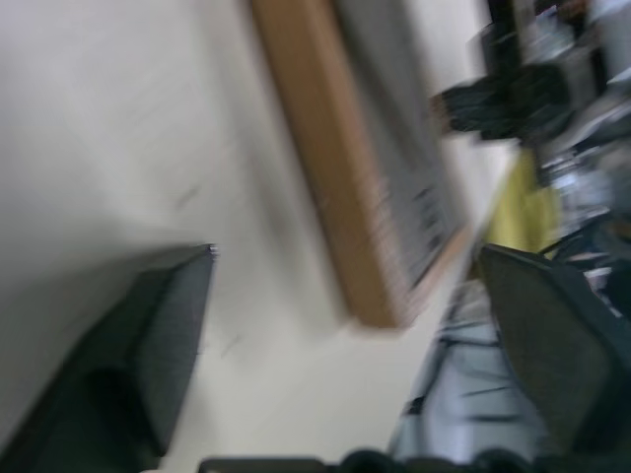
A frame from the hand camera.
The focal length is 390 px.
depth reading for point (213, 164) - 4.4 inches.
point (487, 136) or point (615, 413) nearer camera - Point (615, 413).
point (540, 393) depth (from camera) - 3.0 inches.
